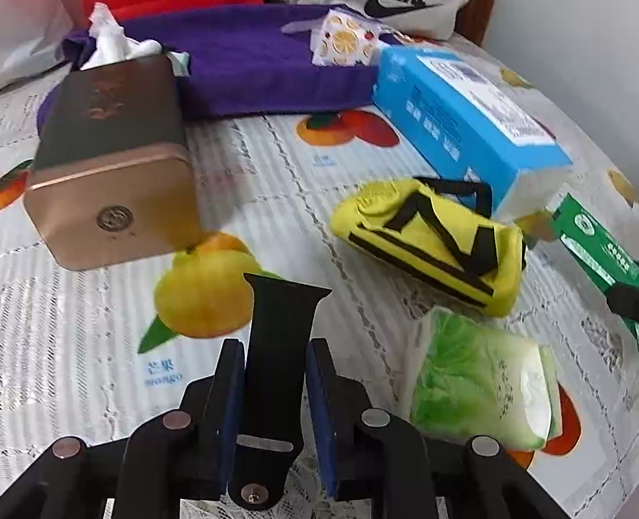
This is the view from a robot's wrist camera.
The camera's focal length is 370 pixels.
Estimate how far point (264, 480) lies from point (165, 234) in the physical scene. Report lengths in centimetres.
12.3 cm
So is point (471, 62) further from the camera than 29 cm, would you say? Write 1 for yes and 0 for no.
1
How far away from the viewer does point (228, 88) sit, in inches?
9.2 in
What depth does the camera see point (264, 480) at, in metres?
0.103 m
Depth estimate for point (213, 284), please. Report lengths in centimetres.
17.3 cm
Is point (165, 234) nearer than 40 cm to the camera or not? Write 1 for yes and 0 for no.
1
